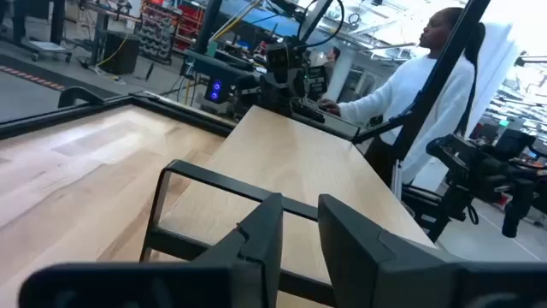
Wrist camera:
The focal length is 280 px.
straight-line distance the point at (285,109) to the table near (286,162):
32 cm.
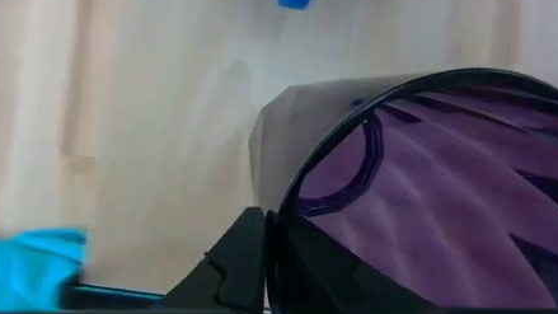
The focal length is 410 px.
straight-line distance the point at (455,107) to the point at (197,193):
17 cm.
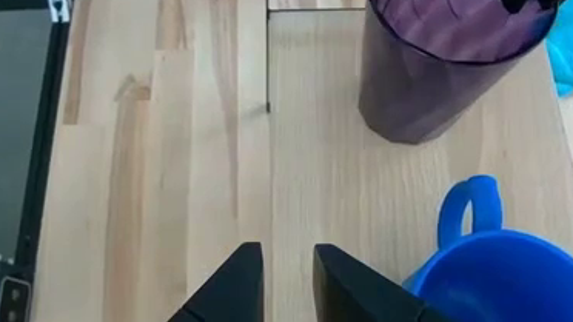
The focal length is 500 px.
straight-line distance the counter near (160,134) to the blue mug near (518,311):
36 cm.
